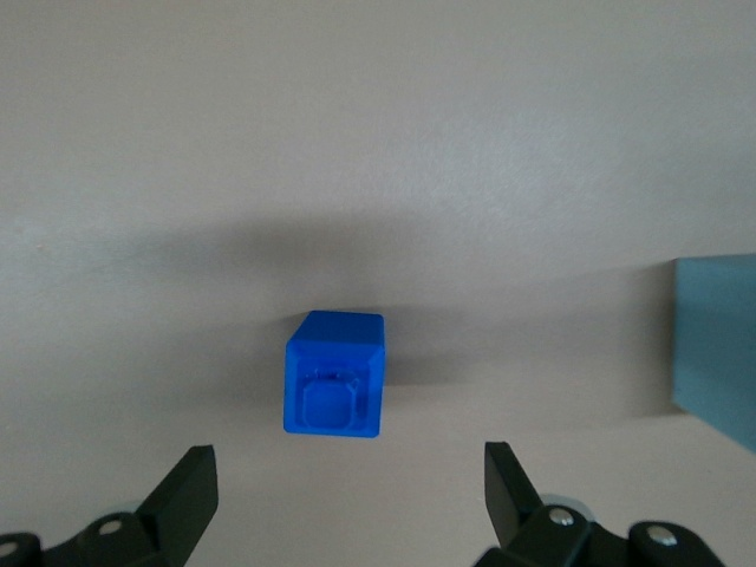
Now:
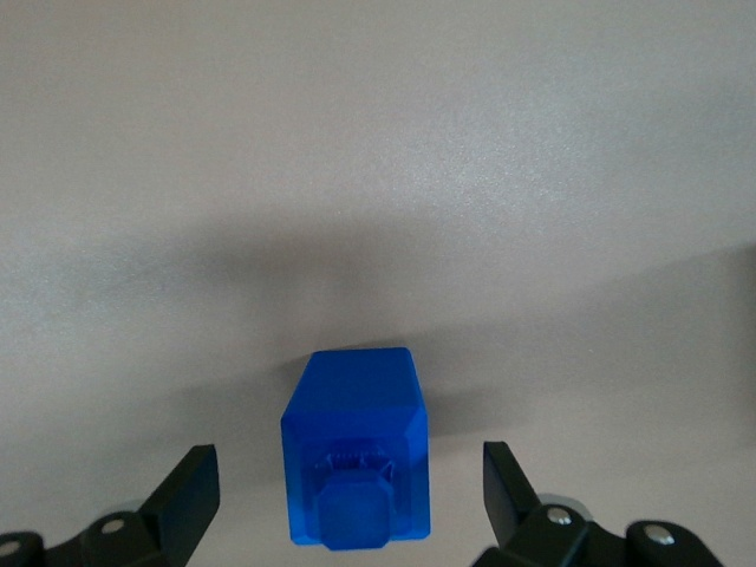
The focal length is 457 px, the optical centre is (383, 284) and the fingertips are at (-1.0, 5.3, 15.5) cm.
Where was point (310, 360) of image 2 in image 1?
[308, 315]
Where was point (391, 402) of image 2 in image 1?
[362, 341]
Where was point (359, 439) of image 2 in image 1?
[337, 362]
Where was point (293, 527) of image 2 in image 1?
[288, 417]
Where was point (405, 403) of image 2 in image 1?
[372, 342]
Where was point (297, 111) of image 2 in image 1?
[317, 130]
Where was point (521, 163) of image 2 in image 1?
[481, 186]
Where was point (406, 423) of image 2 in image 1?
[370, 355]
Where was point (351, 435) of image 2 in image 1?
[332, 358]
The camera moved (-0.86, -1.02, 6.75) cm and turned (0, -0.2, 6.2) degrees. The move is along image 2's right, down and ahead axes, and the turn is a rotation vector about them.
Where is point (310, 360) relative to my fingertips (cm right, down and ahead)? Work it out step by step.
Same point in image 1: (308, 315)
Lens distortion: small
With the camera's turn undone = (308, 315) rotated by (0, 0.2, -6.2) degrees = (313, 323)
Disparity in y = 323 - 360 = -37 px
Pixels from centre = 323 - 284 = 39 px
Depth = (focal length × move down - pixels from centre × move ahead) / disparity = (457 × (-1.02) - 39 × 6.75) / (-37) = (-466.14 - 263.25) / (-37) = -729.39 / (-37) = 19.7 cm
Right of the camera = (x - centre x) × depth / focal length = (310 - 383) × 19.7 / 457 = -3.1 cm
Down from the camera = (y - centre y) × depth / focal length = (360 - 284) × 19.7 / 457 = 3.3 cm
Offset = (right, down, depth) - fingertips = (-3.1, 3.3, 19.7) - (-1.0, 5.3, 15.5) = (-2.1, -2.0, 4.2) cm
Between the fingers? no
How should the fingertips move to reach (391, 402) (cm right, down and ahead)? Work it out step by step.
Same point in image 1: (362, 341)
Lens distortion: small
With the camera's turn undone = (362, 341) rotated by (0, 0.2, -6.2) degrees = (370, 343)
Disparity in y = 343 - 402 = -59 px
Pixels from centre = 343 - 284 = 59 px
Depth = (focal length × move down - pixels from centre × move ahead) / disparity = (457 × (-1.02) - 59 × 6.75) / (-59) = (-466.14 - 398.25) / (-59) = -864.39 / (-59) = 14.7 cm
Right of the camera = (x - centre x) × depth / focal length = (391 - 383) × 14.7 / 457 = 0.3 cm
Down from the camera = (y - centre y) × depth / focal length = (402 - 284) × 14.7 / 457 = 3.8 cm
Offset = (right, down, depth) - fingertips = (0.3, 3.8, 14.7) - (-1.0, 5.3, 15.5) = (1.3, -1.5, -0.8) cm
Between the fingers? maybe
